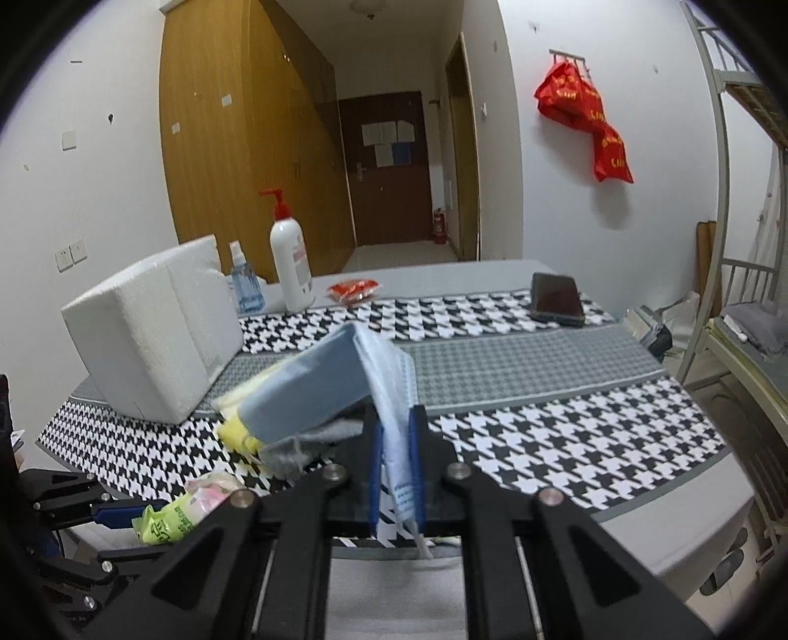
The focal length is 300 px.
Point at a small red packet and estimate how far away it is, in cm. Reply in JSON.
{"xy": [348, 292], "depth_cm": 45.8}
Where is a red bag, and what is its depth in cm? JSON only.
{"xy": [608, 145], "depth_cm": 89.4}
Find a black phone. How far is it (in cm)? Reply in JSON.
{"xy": [554, 294], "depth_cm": 40.2}
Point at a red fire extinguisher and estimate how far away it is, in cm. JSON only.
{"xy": [439, 218], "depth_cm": 358.0}
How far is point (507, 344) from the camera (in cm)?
32.8
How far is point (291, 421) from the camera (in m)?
0.159
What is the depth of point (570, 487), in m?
0.166
